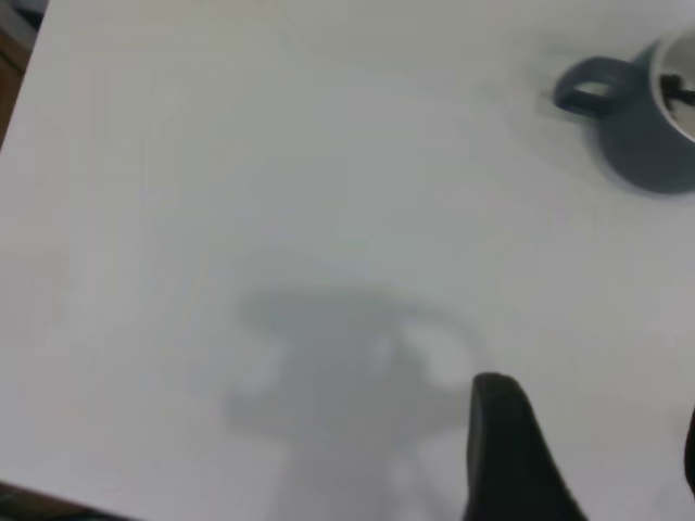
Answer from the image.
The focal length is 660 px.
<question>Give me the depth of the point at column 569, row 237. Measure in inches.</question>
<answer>around 17.6 in</answer>
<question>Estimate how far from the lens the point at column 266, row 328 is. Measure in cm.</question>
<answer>around 44.1 cm</answer>
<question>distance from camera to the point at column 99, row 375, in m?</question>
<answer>around 0.440 m</answer>
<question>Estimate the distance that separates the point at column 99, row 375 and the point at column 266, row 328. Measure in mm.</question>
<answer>around 113 mm</answer>
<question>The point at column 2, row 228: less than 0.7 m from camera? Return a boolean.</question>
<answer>true</answer>
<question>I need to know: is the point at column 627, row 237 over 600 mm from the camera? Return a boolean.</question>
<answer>false</answer>
